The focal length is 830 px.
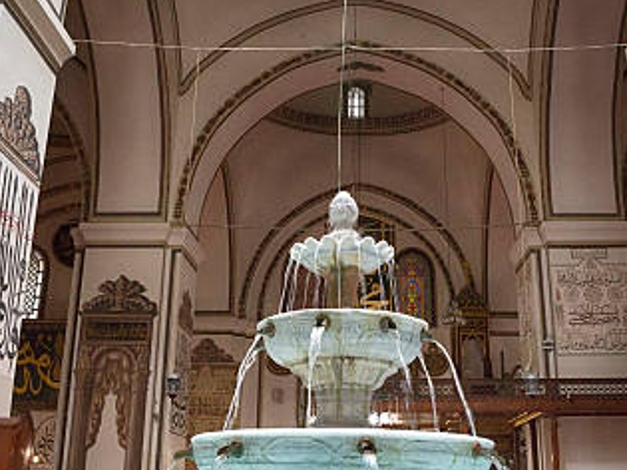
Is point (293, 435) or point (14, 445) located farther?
point (14, 445)

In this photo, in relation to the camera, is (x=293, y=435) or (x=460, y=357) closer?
(x=293, y=435)

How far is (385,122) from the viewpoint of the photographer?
16499 millimetres

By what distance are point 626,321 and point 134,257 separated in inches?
244

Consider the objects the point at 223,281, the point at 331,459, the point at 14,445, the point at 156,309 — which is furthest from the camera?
the point at 223,281

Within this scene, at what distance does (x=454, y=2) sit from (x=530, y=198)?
10.1 feet

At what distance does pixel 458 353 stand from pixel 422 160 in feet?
12.8

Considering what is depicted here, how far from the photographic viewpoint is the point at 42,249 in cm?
1715

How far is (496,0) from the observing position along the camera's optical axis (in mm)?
11405

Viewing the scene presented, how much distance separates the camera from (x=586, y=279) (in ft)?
34.1

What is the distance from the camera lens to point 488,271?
53.3 feet

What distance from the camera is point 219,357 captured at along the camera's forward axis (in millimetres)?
15059

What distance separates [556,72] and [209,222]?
23.9 ft

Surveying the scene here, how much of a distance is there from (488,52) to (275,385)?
8.17 metres

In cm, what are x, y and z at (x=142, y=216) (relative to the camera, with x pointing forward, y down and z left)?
(1085, -25, 220)

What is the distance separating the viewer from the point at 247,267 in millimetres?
16259

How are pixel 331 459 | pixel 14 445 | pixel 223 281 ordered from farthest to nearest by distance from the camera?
pixel 223 281
pixel 14 445
pixel 331 459

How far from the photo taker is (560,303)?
34.0 ft

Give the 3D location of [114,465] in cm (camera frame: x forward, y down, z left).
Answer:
(1022, 273, 237)

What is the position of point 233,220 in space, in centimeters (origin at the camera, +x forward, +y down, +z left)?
(1593, -29, 151)

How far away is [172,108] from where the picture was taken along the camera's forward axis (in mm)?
11134

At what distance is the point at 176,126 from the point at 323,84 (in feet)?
8.49

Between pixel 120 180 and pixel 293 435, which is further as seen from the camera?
pixel 120 180
